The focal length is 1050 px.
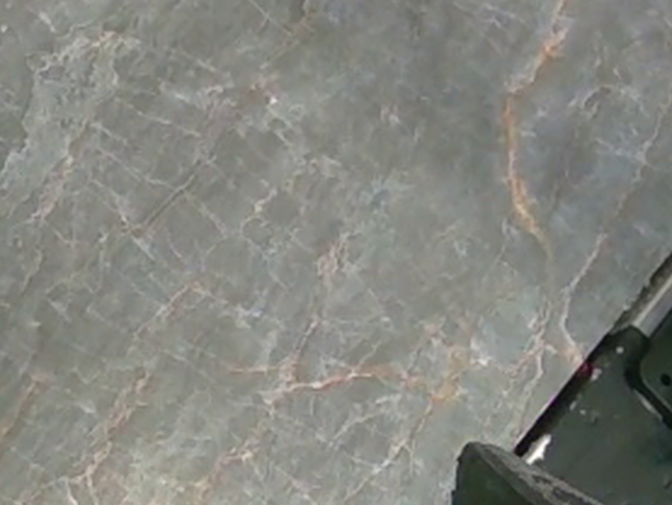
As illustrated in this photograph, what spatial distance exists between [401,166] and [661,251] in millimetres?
144

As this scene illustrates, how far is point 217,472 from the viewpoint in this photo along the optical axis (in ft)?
1.430

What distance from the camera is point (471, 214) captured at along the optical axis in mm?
527

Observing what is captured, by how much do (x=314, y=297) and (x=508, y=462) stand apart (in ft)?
1.135

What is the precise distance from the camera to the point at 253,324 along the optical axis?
464 millimetres

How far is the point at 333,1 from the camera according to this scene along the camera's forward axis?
0.537 meters

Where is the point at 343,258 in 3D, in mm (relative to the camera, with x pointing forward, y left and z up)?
(492, -2, -3)

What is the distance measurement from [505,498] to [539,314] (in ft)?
1.311

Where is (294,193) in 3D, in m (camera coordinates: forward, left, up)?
(0.493, 0.021, 0.027)

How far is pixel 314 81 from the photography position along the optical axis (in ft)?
1.695

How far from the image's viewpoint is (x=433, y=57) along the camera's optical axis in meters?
0.548

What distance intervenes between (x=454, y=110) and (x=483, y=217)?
0.186ft

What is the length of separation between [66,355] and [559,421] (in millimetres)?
233

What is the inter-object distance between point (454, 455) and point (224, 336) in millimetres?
118

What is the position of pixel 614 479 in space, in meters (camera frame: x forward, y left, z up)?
(0.507, -0.127, -0.106)

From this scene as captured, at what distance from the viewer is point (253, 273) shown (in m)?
0.472

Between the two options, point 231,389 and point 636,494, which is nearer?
point 231,389

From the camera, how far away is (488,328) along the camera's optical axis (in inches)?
20.07

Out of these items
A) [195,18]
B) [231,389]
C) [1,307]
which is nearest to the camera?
[1,307]

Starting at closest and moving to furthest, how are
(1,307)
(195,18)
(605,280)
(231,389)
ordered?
(1,307) → (231,389) → (195,18) → (605,280)

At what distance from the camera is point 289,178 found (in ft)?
1.624

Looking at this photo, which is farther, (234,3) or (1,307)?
(234,3)

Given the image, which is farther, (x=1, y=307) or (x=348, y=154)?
(x=348, y=154)
